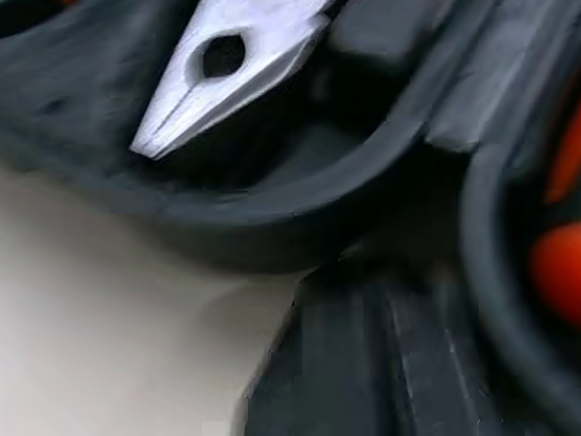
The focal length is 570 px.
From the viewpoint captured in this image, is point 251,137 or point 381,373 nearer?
point 381,373

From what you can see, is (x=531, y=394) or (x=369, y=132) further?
(x=369, y=132)

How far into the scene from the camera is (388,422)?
0.180 ft

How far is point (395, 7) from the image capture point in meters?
0.087

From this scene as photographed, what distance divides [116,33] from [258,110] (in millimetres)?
27

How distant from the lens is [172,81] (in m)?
0.087

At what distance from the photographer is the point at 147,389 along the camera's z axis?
0.304ft

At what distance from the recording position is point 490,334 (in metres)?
0.064

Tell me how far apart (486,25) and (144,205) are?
5.5 centimetres

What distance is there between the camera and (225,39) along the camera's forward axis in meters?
0.088

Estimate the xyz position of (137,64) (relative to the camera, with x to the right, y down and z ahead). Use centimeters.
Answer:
(-2.3, -2.3, 9.0)

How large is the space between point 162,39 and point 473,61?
4.7 centimetres

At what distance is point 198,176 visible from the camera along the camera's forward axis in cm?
8.8

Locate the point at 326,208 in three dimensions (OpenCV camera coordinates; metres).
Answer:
(0.005, -0.001, 0.072)

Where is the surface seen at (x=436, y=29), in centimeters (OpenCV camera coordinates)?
(2.1, -2.7, 8.3)

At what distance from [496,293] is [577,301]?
0.012 meters

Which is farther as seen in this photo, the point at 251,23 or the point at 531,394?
the point at 251,23

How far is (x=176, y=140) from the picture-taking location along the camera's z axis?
82 millimetres

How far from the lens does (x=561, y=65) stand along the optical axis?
0.077 metres

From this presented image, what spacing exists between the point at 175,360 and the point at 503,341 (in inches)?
2.14
